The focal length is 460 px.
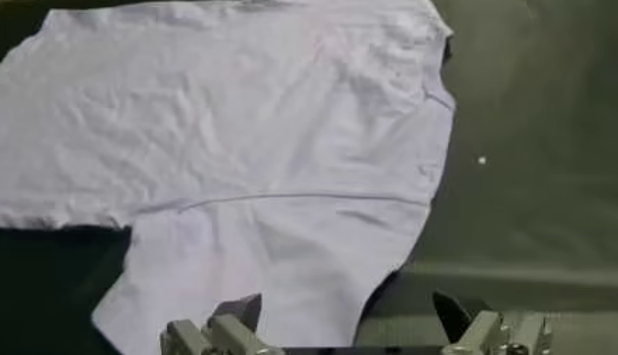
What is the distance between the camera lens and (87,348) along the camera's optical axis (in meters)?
0.272

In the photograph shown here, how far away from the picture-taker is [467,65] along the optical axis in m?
0.449

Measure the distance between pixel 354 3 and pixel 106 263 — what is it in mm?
431

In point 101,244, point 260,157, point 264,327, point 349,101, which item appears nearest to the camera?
point 264,327

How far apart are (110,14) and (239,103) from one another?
1.074ft

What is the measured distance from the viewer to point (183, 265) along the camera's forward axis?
30.5 centimetres

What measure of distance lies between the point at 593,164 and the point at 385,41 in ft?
0.836

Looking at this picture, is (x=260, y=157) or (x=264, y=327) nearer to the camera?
(x=264, y=327)

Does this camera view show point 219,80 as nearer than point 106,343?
No

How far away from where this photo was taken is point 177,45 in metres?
0.556

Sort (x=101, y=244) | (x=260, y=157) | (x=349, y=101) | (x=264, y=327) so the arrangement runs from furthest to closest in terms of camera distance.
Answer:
(x=349, y=101)
(x=260, y=157)
(x=101, y=244)
(x=264, y=327)

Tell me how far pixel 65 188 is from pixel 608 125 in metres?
0.438

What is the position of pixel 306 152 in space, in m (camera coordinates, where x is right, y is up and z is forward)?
(-0.001, 0.020, 0.377)

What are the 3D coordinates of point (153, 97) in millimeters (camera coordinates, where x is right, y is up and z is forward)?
(-155, 80, 471)

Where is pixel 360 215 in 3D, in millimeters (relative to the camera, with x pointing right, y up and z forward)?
(36, -26, 318)

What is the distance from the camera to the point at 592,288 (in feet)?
0.835

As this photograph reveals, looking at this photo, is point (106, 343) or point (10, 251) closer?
point (106, 343)

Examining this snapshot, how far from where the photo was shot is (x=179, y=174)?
1.228 feet

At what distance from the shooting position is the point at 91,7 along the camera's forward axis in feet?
2.278

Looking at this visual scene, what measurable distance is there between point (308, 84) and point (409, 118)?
11.3 cm

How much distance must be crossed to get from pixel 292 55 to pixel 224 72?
0.076 metres

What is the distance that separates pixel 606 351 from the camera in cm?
22.7

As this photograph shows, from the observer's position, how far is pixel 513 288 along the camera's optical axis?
10.30 inches
